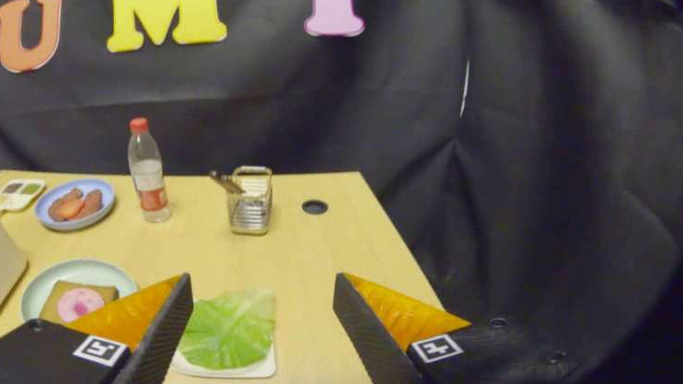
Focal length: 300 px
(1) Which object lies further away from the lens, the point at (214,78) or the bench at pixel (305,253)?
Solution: point at (214,78)
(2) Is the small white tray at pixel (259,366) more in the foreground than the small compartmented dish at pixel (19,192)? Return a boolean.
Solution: true
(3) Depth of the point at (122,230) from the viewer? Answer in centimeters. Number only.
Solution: 46.4
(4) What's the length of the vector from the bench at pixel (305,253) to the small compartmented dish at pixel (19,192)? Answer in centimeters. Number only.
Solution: 73.9
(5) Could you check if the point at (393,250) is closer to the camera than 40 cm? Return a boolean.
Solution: false
